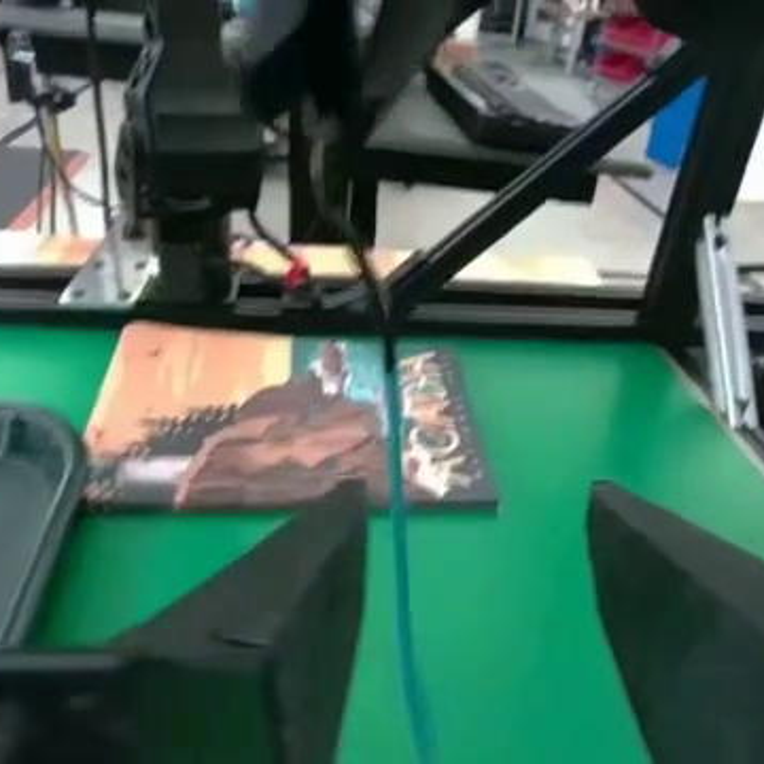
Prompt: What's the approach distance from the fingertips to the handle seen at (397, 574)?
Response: 0.176 m.

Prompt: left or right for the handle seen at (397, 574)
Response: Left.

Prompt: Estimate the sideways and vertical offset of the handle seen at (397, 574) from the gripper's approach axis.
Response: 0.019 m to the left, then 0.136 m down.

